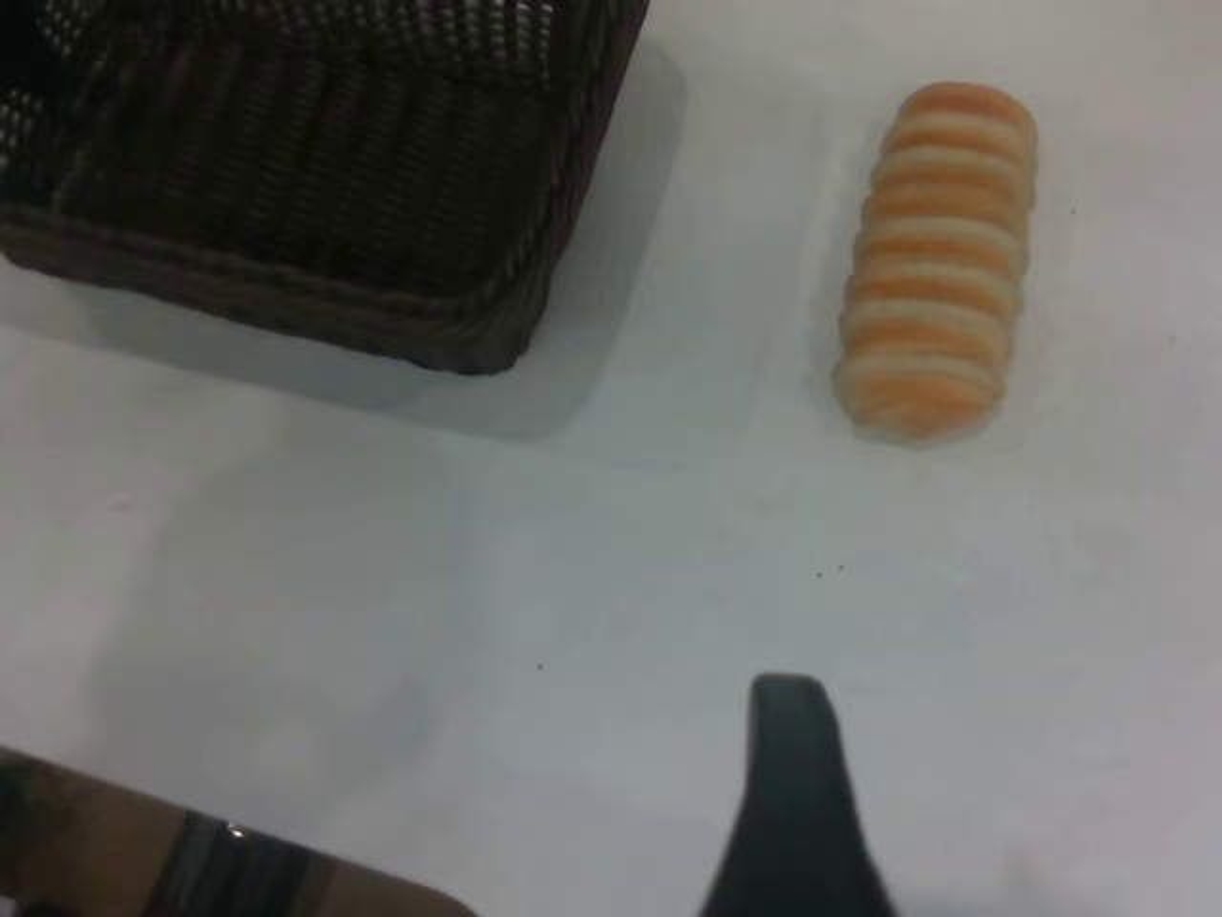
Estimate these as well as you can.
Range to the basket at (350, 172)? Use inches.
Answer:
19.9 in
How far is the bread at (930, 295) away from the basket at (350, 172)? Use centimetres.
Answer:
25.1 cm
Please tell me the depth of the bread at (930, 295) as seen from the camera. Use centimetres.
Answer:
42.4 cm
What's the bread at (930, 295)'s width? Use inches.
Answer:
2.4 in
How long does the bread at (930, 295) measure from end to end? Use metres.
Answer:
0.139 m
